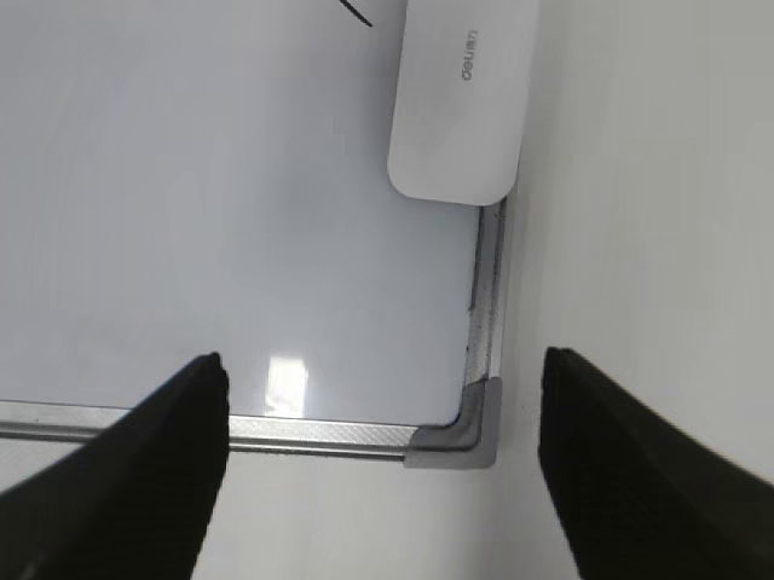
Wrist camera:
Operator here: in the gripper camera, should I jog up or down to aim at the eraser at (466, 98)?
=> up
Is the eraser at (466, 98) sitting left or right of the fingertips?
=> right
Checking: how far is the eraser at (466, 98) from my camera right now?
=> 28.6 centimetres
